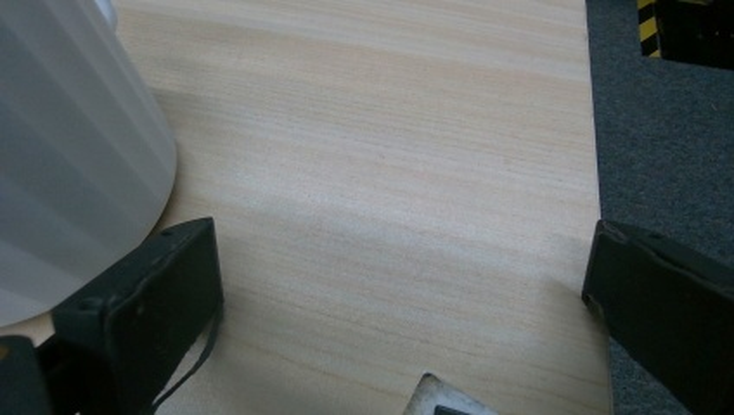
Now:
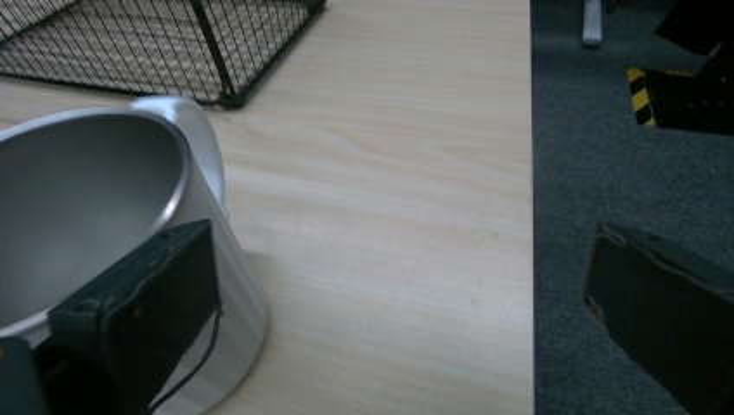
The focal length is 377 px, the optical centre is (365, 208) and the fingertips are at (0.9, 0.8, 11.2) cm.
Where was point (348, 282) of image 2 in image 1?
[313, 132]
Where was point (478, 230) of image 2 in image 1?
[511, 72]
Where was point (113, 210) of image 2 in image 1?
out of view
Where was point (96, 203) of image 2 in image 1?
out of view
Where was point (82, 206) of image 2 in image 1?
out of view
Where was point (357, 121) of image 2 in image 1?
out of view
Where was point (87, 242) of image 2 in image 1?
out of view
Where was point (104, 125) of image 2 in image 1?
out of view
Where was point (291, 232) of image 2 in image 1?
[229, 67]
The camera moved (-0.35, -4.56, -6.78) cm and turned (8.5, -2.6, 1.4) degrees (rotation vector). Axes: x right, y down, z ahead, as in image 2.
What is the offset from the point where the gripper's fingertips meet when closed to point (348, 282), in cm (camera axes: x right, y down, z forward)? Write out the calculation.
In image 1: (313, 132)
Lens distortion: small
Corrected for the turn = (313, 132) rotated by (-8.5, 2.6, -1.4) degrees = (330, 190)
Shift in y = 190 - 282 = -92 px
Pixels from centre = 190 - 208 = -18 px
Depth = (focal length × move down - pixels from centre × move ahead) / shift = (377 × (-4.56) - (-18) × (-6.78)) / (-92) = (-1719.12 - 122.04) / (-92) = -1841.16 / (-92) = 20.0 cm
Right of the camera = (x - centre x) × depth / focal length = (348 - 365) × 20.0 / 377 = -0.9 cm
Down from the camera = (y - centre y) × depth / focal length = (282 - 208) × 20.0 / 377 = 3.9 cm
From the fingertips = (right, down, depth) - fingertips = (-0.9, 3.9, 20.0) - (0.9, 0.8, 11.2) = (-1.8, 3.1, 8.8) cm
Between the fingers? no
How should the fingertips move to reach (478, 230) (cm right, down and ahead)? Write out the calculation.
In image 1: (511, 72)
Lens distortion: small
Corrected for the turn = (511, 72) rotated by (-8.5, 2.6, -1.4) degrees = (522, 127)
Shift in y = 127 - 230 = -103 px
Pixels from centre = 127 - 208 = -81 px
Depth = (focal length × move down - pixels from centre × move ahead) / shift = (377 × (-4.56) - (-81) × (-6.78)) / (-103) = (-1719.12 - 549.18) / (-103) = -2268.3 / (-103) = 22.0 cm
Right of the camera = (x - centre x) × depth / focal length = (478 - 365) × 22.0 / 377 = 6.6 cm
Down from the camera = (y - centre y) × depth / focal length = (230 - 208) × 22.0 / 377 = 1.3 cm
From the fingertips = (right, down, depth) - fingertips = (6.6, 1.3, 22.0) - (0.9, 0.8, 11.2) = (5.7, 0.5, 10.8) cm
Between the fingers? no
